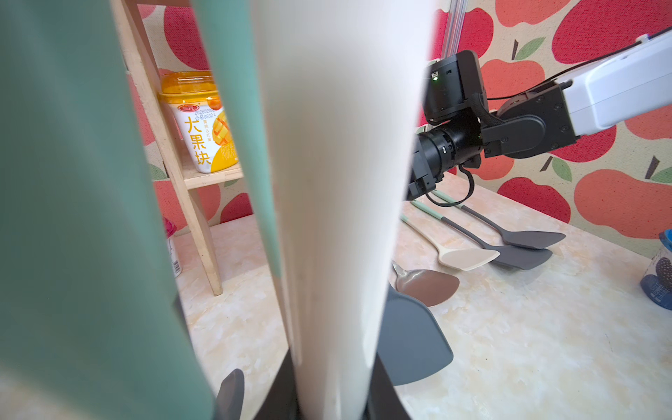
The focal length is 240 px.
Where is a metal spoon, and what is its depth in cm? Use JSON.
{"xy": [430, 286], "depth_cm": 40.2}
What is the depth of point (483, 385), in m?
0.304
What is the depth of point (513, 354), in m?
0.335
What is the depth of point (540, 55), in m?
0.590
